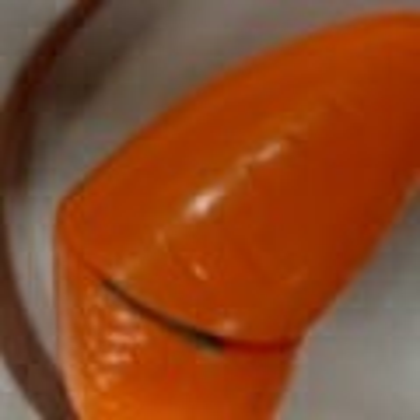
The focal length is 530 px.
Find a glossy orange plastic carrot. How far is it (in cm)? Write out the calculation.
Location: (194, 267)
Endpoints: (61, 217), (393, 217)
Apparent size = 393 − 61 = 332 px
Physical size ≈ 3.7 cm
Depth = focal length × physical size ÷ apparent size = 530 × 3.7 ÷ 332 = 5.9 cm
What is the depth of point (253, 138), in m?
0.056
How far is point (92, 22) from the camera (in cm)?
7.9
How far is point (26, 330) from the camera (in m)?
0.099
